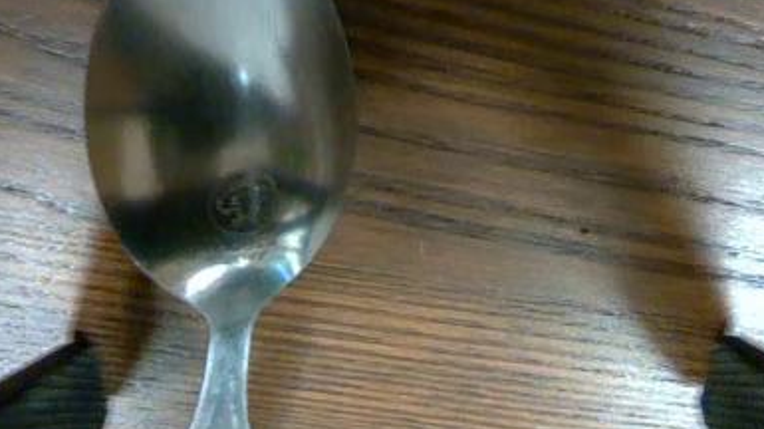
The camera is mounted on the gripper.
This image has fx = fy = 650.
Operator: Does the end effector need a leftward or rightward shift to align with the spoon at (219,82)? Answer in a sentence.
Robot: To line up with the spoon at (219,82), the gripper must shift left.
